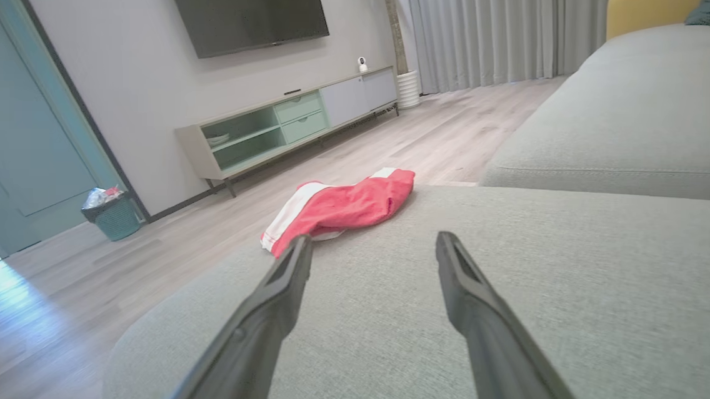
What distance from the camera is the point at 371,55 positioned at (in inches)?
134.19

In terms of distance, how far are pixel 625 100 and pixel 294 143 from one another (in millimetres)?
2073

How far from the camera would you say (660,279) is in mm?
196

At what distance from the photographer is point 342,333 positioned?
0.25 metres

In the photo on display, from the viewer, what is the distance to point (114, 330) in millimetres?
1032

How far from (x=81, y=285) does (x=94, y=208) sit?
20.76 inches

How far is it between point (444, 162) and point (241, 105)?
1659 mm

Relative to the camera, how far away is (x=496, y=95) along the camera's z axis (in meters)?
2.94

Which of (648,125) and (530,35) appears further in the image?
(530,35)

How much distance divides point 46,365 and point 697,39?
8.639 ft

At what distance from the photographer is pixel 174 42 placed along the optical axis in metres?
2.10

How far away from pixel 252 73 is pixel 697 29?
2.70 m

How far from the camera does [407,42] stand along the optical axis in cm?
379.8

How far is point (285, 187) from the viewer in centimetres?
201.6

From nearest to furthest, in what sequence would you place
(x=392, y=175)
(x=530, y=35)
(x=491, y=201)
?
(x=491, y=201) → (x=392, y=175) → (x=530, y=35)

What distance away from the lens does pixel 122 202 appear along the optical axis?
1.89 m

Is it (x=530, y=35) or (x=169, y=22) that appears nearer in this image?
(x=169, y=22)

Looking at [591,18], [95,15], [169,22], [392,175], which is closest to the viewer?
[392,175]

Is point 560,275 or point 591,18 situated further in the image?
point 591,18

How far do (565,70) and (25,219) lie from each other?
4.62 m

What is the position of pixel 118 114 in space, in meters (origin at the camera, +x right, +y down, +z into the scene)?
(-1.429, -0.513, 1.920)

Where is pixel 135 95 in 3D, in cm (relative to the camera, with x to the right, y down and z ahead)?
(-135.6, -64.2, 197.5)

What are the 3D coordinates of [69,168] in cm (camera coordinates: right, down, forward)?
(-195.5, -20.9, 214.3)
